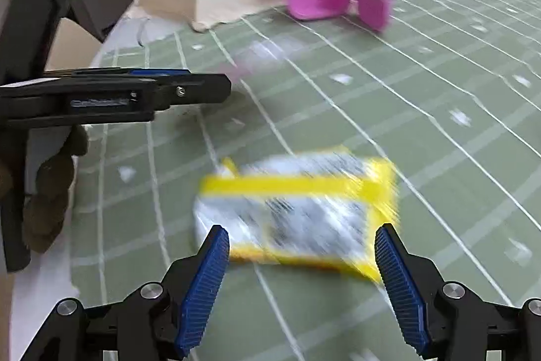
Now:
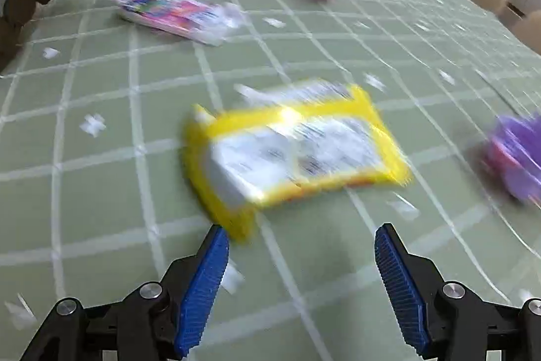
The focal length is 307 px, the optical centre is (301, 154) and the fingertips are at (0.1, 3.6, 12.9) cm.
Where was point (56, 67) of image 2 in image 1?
[138, 188]
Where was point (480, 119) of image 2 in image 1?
out of view
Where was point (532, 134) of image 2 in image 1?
out of view
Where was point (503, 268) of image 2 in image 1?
out of view
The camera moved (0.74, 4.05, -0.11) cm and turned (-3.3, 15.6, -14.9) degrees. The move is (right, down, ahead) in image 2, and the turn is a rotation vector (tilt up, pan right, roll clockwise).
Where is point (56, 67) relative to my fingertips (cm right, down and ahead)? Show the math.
Same point in image 1: (138, 188)
Lens distortion: too large to triangulate
Depth ≈ 16.6 cm
Right of the camera ≈ -18.2 cm
Down from the camera ≈ -6.5 cm
Offset = (right, down, depth) − fingertips = (-18.2, -6.5, 16.6) − (0.1, 3.6, 12.9) = (-18.3, -10.1, 3.7) cm
Would closing now pinch that exact spot? no
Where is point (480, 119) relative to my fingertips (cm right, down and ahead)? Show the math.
Same point in image 1: out of view, so can't triangulate
Depth ≈ 24.2 cm
Right of the camera ≈ 16.1 cm
Down from the camera ≈ -3.2 cm
Offset = (right, down, depth) − fingertips = (16.1, -3.2, 24.2) − (0.1, 3.6, 12.9) = (16.0, -6.8, 11.3) cm
Would closing now pinch that exact spot? no
